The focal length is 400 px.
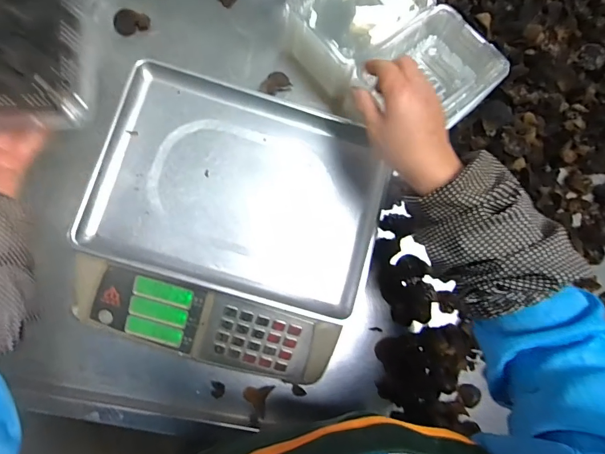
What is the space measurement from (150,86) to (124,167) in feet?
0.340

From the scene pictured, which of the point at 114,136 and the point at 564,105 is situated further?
the point at 564,105

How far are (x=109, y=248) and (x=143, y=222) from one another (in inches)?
1.85

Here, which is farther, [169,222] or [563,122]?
[563,122]

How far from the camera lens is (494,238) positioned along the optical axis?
0.353 metres

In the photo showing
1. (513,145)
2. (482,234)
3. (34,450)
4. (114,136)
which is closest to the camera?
(482,234)

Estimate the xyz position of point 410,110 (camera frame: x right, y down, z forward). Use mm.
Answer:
(101, -110, 382)

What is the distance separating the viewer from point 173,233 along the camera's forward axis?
1.490ft

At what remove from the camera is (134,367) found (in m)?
0.536

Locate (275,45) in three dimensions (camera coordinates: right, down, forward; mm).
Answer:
(-44, -282, 616)

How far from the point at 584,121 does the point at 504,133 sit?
0.121m

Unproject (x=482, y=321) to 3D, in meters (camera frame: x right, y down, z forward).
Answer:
(0.176, 0.094, 0.405)

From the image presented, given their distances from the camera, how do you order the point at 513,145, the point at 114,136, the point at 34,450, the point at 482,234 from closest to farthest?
1. the point at 482,234
2. the point at 114,136
3. the point at 513,145
4. the point at 34,450

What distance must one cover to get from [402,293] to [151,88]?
0.436 m

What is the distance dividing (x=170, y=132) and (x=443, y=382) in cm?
50.2

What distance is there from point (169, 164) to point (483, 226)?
34.3 centimetres

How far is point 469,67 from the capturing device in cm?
55.1

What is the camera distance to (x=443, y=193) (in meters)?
0.363

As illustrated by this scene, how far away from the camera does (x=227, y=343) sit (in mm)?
503

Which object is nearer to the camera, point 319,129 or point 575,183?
point 319,129

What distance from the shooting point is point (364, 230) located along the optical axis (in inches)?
19.05

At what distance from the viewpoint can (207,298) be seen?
1.580 feet

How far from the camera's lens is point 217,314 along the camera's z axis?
0.490m
